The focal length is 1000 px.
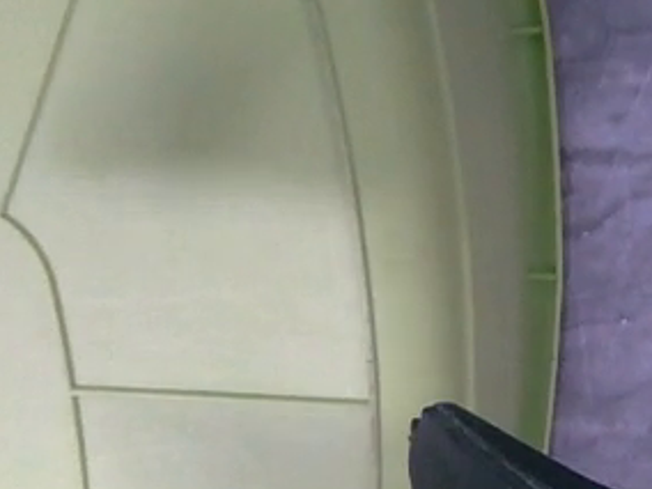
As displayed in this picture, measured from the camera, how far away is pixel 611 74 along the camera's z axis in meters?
0.247

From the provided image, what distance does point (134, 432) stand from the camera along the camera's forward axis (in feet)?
0.680

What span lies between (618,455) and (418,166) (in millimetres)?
131

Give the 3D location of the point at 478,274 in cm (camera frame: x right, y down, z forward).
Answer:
(2.9, 0.6, 20.4)

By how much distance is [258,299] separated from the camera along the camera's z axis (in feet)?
0.631

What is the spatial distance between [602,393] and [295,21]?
0.145 metres

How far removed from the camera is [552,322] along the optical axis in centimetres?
26.3

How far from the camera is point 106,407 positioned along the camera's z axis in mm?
207

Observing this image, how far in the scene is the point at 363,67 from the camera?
177 mm

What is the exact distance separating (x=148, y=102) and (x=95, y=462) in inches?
3.19

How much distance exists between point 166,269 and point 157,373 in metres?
0.023

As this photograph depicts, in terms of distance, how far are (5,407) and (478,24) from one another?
0.129 meters

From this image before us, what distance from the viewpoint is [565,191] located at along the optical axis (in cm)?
25.7

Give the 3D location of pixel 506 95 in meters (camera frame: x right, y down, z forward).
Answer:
(0.039, -0.033, 0.233)

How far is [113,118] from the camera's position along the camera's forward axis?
18.6 centimetres

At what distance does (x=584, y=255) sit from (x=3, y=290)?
0.143 m

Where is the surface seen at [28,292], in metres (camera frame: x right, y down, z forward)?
(-0.062, 0.010, 0.201)

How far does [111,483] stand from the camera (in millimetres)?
212
